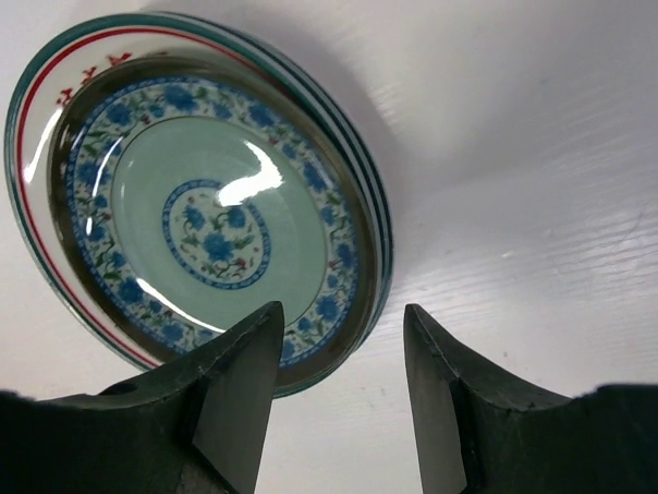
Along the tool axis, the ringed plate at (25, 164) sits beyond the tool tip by 70 millimetres.
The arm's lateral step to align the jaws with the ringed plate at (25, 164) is 142 millimetres left.
